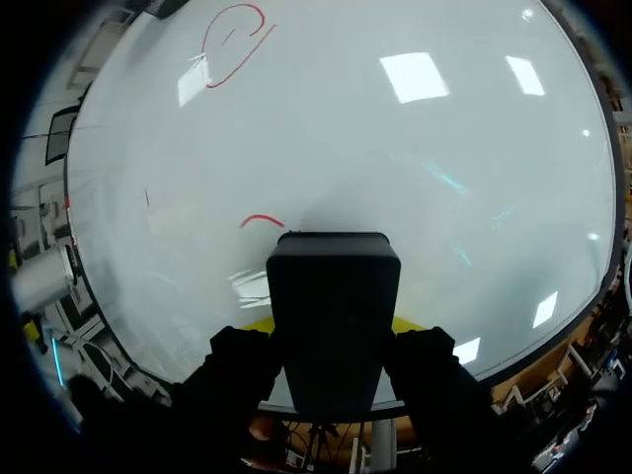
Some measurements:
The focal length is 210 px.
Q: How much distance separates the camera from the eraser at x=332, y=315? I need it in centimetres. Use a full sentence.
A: From where the picture was taken, the eraser at x=332, y=315 is about 7.7 centimetres away.
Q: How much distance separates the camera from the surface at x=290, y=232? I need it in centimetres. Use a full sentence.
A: From where the picture was taken, the surface at x=290, y=232 is about 10.2 centimetres away.
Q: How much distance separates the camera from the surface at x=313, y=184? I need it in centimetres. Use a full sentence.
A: From where the picture was taken, the surface at x=313, y=184 is about 9.4 centimetres away.
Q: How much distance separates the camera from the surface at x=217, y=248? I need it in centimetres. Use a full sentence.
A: From where the picture was taken, the surface at x=217, y=248 is about 11.3 centimetres away.
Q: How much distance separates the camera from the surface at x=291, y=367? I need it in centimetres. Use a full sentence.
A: From where the picture was taken, the surface at x=291, y=367 is about 8.6 centimetres away.
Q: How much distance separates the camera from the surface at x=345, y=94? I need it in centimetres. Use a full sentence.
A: From where the picture was taken, the surface at x=345, y=94 is about 8.0 centimetres away.
